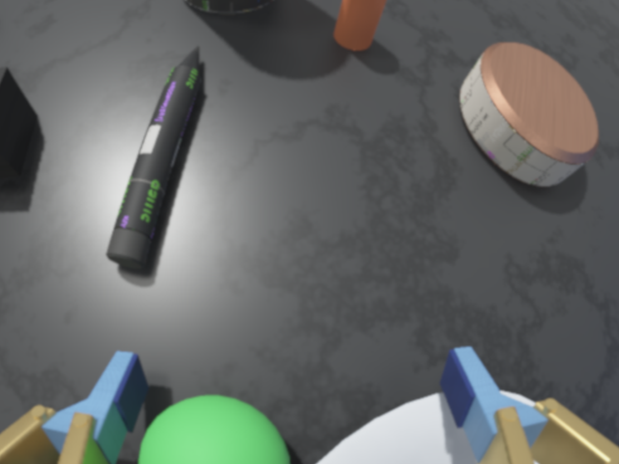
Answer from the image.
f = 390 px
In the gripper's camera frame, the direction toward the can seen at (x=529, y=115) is up.
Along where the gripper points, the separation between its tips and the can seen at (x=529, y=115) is 0.080 m.
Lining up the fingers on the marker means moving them 0.057 m left and 0.055 m up.
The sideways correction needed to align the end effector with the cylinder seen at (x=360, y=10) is 0.036 m right.
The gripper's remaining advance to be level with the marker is 0.058 m.
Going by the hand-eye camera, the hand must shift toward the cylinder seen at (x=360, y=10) up.
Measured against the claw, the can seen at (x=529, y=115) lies right.
